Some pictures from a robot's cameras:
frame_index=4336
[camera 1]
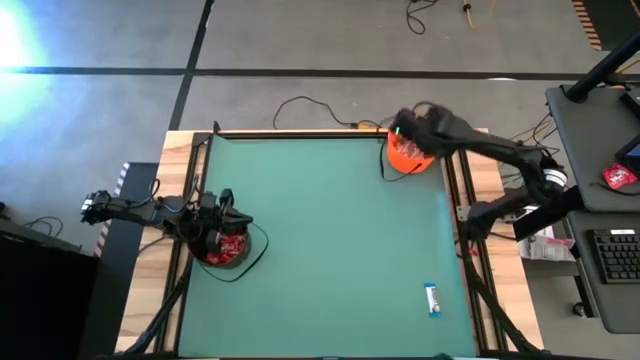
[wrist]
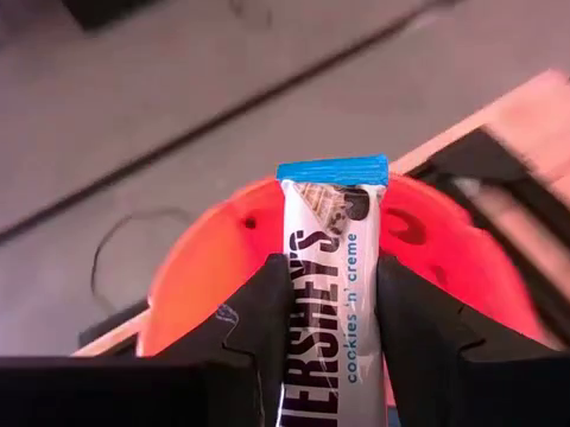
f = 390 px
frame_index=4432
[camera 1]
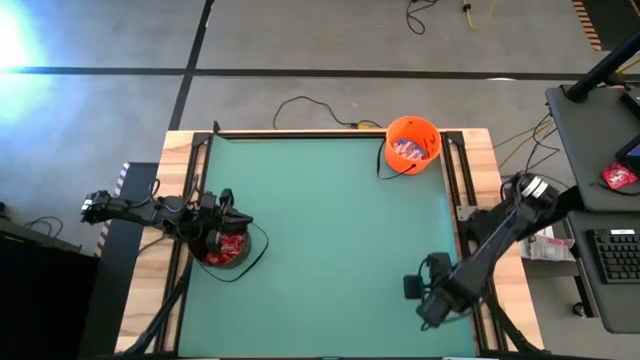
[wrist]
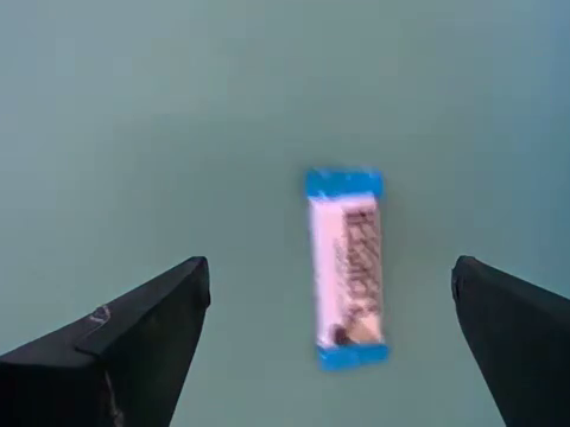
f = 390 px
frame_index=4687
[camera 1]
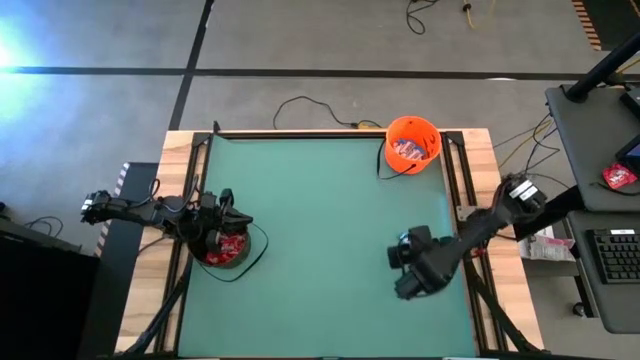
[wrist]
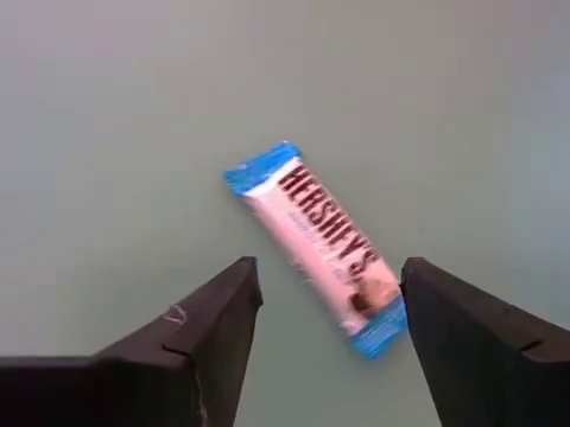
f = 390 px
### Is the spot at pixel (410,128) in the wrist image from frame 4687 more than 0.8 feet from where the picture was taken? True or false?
False

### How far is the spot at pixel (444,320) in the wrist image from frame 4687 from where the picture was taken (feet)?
It's 0.3 feet away.

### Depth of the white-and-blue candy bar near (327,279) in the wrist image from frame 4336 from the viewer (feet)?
About 0.3 feet.

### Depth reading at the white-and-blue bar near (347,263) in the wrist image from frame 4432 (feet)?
Somewhere near 0.6 feet.

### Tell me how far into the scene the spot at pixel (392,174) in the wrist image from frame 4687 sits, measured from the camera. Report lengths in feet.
0.6 feet from the camera.

